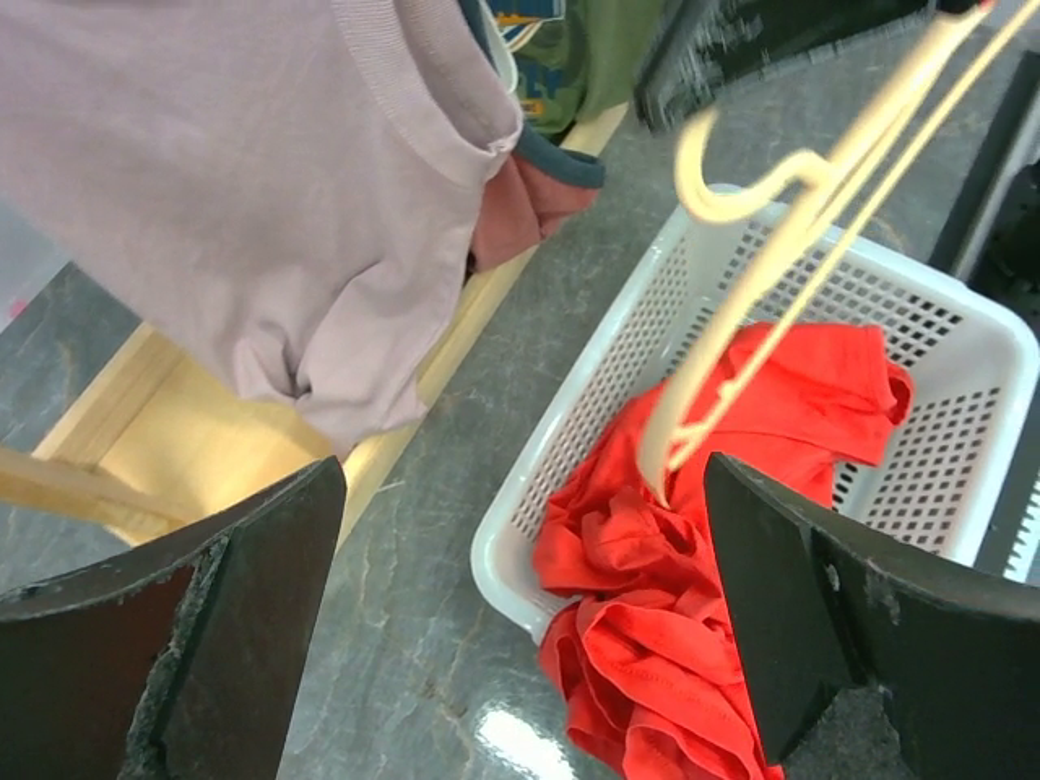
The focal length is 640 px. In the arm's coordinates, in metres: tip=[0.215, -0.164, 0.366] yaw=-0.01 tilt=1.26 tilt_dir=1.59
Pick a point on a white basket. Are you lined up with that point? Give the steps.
White basket: pixel (969, 353)
Spot straight below the gripper: (565, 580)
Offset right in the picture: about 0.290 m
Offset up in the picture: about 0.155 m
Picture right, in the arm's axes = (cos(yaw), sin(yaw)) = (cos(-0.01), sin(-0.01)) = (1.000, -0.010)
Picture up, in the arm's axes = (-sin(yaw), cos(yaw)) = (0.010, 1.000)
Move = offset right * picture right + offset up * picture up = 0.290 * (1.000, -0.010) + 0.155 * (0.010, 1.000) = (0.292, 0.152) m
Target = tip + move = (0.215, -0.164) + (0.292, 0.152) = (0.507, -0.012) m
Distance to move = sqrt(0.292^2 + 0.152^2) = 0.329 m
Lined up (within 0.02 m)? 0.329 >= 0.02, so no
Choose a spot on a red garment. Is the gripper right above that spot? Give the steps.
Red garment: pixel (641, 658)
Spot straight below the gripper: (565, 580)
Offset right in the picture: about 0.040 m
Offset up in the picture: about -0.045 m
Picture right, in the arm's axes = (cos(yaw), sin(yaw)) = (cos(-0.01), sin(-0.01)) = (1.000, -0.010)
Picture up, in the arm's axes = (-sin(yaw), cos(yaw)) = (0.010, 1.000)
Move = offset right * picture right + offset up * picture up = 0.040 * (1.000, -0.010) + (-0.045) * (0.010, 1.000) = (0.040, -0.045) m
Target = tip + move = (0.215, -0.164) + (0.040, -0.045) = (0.255, -0.209) m
Distance to move = sqrt(0.040^2 + (-0.045)^2) = 0.060 m
Lined up (within 0.02 m)? 0.060 >= 0.02, so no
